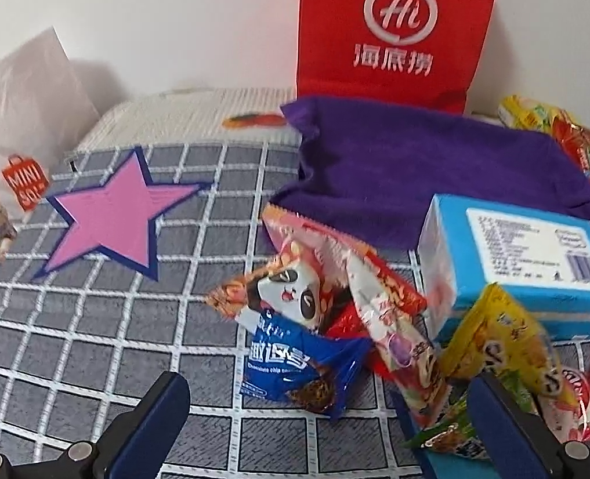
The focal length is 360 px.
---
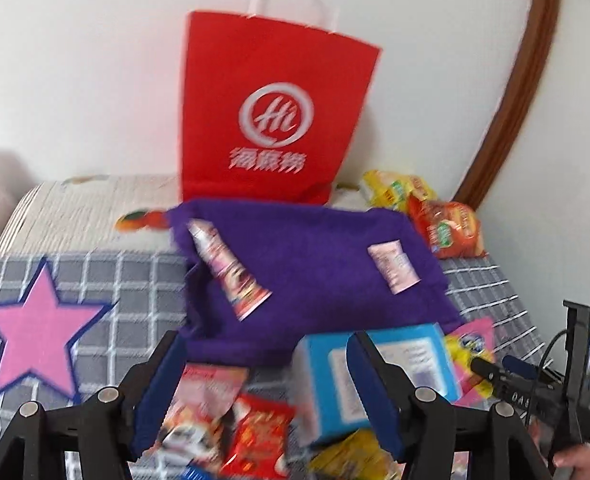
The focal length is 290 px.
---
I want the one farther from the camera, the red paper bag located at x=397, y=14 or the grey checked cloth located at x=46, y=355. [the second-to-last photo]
red paper bag
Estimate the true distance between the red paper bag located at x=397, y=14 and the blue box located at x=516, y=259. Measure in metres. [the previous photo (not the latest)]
0.305
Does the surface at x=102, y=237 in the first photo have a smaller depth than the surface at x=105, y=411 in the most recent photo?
no
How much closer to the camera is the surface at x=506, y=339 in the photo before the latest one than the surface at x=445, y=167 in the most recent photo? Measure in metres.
0.481
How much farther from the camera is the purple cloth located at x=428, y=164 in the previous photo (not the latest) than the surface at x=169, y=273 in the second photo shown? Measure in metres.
0.054
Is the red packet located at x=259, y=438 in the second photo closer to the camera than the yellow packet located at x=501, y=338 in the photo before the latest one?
no
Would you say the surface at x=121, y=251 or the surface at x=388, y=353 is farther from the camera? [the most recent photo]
surface at x=121, y=251
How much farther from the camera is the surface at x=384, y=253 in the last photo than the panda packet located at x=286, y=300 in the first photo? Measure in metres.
0.214
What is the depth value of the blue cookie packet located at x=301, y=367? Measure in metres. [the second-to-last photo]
0.172
